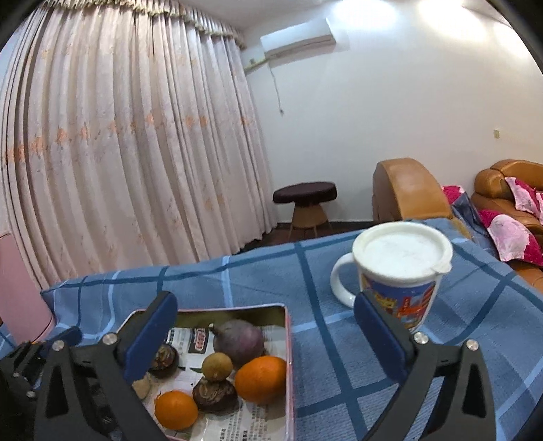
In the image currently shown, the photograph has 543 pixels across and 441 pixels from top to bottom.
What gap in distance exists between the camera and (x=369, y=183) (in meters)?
2.179

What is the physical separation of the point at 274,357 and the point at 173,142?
59.51 inches

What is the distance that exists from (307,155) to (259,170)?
58.0cm

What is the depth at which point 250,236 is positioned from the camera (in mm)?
2232

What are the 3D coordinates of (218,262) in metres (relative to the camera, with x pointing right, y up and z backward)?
(-0.076, -0.061, -0.298)

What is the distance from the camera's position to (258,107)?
2.338 m

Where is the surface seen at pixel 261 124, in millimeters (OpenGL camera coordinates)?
(-108, 1163, -2405)

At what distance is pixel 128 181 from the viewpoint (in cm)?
107.7

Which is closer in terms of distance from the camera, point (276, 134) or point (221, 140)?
point (221, 140)

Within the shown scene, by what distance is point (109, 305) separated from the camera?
10.15 inches

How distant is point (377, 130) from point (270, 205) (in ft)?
4.951

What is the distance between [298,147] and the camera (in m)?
2.361

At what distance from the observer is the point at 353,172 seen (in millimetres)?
2215

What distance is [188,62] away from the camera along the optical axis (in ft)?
4.492

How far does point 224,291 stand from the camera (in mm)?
261

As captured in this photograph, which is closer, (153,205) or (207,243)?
(153,205)

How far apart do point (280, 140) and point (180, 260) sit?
1.755m

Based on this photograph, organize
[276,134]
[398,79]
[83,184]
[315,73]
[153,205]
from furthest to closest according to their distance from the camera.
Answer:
[276,134] > [315,73] > [398,79] > [153,205] > [83,184]

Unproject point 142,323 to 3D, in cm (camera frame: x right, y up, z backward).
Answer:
(-5.4, -4.3, -7.0)

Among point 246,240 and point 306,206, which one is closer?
point 306,206

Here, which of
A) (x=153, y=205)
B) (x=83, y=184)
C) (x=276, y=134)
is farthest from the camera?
(x=276, y=134)

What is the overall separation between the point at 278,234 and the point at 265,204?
36.7 cm

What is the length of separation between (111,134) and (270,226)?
196.8 centimetres
